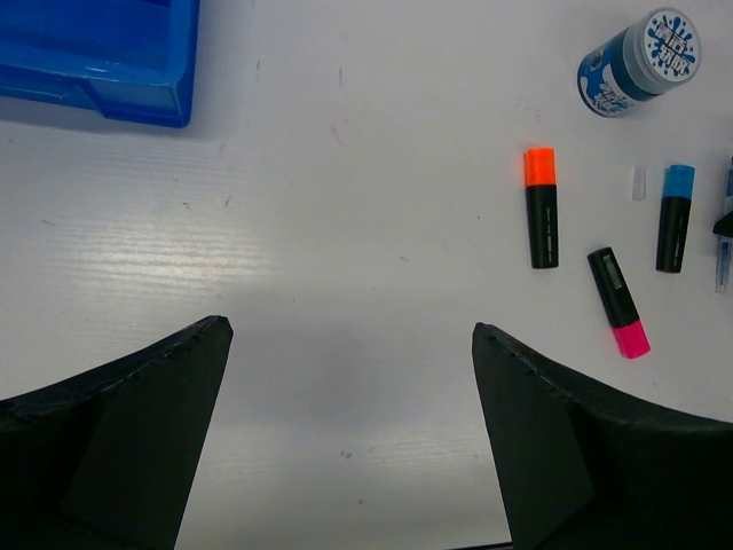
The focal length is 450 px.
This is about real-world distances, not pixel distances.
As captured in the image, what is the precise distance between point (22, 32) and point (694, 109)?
0.589 meters

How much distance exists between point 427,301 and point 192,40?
25.6cm

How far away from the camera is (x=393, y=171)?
0.365 meters

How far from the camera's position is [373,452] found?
355 millimetres

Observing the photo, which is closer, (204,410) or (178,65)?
(204,410)

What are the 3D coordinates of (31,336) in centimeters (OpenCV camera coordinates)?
(-22.0, 3.7, 29.2)

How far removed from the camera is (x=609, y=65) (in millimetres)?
383

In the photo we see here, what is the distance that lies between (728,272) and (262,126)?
1.596 ft

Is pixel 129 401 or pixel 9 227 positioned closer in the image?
pixel 129 401

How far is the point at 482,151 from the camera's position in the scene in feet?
1.276

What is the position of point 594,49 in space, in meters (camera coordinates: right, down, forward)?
(0.218, -0.219, 0.424)

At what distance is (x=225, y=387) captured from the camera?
0.325 m

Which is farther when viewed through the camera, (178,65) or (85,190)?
(85,190)

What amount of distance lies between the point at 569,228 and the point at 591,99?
4.81 inches

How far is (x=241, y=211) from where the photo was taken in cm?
33.1

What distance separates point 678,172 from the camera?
43.3 centimetres

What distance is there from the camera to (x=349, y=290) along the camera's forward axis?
353 mm
